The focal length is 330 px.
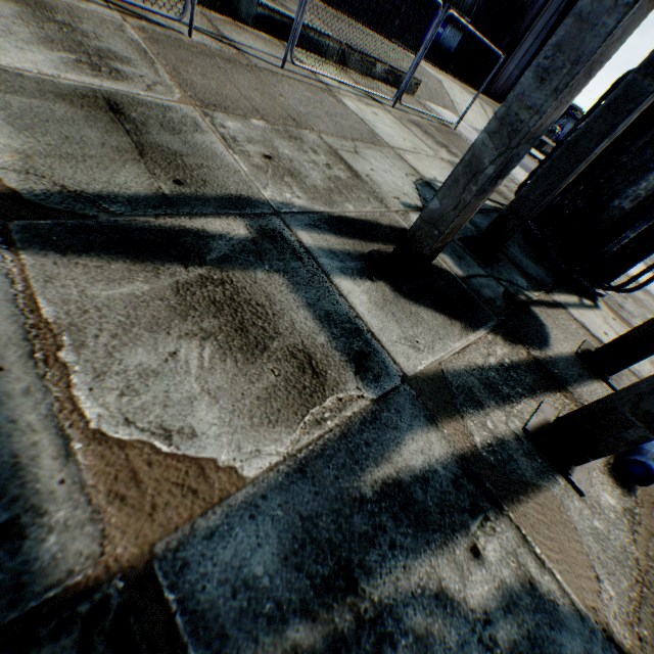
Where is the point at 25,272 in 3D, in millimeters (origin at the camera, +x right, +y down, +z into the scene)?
(-1603, -290, 1736)

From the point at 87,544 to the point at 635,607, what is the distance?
3.20 meters

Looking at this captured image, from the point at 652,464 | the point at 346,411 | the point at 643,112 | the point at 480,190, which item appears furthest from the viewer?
the point at 643,112

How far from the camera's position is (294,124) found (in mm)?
4863

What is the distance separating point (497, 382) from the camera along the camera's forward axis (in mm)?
3021

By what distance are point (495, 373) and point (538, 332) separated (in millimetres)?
1483

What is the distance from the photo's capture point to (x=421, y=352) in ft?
9.21

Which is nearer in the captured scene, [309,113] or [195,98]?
[195,98]

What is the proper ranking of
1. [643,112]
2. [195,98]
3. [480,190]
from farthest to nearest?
[643,112], [195,98], [480,190]

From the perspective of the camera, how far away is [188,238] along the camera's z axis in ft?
7.95

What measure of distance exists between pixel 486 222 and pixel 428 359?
4517 millimetres

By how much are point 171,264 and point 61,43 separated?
3.21 meters

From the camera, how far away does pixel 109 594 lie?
116cm

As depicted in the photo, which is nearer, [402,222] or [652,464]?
[652,464]

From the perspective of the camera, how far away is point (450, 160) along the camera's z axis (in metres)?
7.97

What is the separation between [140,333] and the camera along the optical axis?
1.81 m

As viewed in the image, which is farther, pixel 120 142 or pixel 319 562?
pixel 120 142

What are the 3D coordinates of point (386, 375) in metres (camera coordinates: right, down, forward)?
(0.45, 0.36, 2.45)

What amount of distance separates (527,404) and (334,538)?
2334mm

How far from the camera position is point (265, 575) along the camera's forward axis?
54.6 inches

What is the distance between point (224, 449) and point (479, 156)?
279 centimetres

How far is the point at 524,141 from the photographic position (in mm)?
2424

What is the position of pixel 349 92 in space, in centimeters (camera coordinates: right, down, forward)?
(55, -559, 780)
